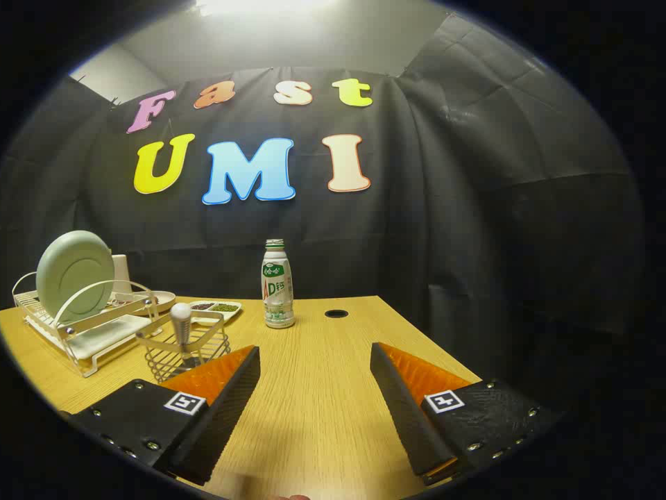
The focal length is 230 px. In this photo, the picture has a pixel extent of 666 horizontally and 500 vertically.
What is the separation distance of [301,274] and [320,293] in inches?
4.19

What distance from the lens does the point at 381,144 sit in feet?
2.84

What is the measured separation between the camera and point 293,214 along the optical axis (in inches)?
32.12

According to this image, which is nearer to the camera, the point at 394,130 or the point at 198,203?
the point at 198,203

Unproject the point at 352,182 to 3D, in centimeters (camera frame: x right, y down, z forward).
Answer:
(8.0, -30.2, 85.7)

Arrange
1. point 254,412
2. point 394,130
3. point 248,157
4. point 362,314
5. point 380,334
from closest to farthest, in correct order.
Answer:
point 254,412
point 380,334
point 362,314
point 248,157
point 394,130

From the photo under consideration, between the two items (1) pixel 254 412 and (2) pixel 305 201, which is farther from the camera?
(2) pixel 305 201

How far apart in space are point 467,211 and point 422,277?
0.33 m

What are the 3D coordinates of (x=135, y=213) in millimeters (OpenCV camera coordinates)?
(-822, -190, 674)

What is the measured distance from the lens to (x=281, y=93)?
0.83 meters

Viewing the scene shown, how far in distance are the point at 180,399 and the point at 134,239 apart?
97.7cm

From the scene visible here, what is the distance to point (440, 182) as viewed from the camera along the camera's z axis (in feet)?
2.51

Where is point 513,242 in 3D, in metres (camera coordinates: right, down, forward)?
(0.507, -0.032, 0.485)

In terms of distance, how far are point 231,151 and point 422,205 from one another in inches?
31.83

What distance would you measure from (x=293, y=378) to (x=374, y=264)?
647 millimetres

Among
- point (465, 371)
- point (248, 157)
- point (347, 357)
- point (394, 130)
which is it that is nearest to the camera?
point (465, 371)

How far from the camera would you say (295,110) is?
2.742ft

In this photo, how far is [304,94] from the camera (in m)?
0.85

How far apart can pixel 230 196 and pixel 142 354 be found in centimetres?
69.0

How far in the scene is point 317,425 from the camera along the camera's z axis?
0.15 meters

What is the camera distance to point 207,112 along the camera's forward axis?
76.5cm

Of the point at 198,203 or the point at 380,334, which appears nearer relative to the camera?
the point at 380,334

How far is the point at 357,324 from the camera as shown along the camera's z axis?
44.3 centimetres
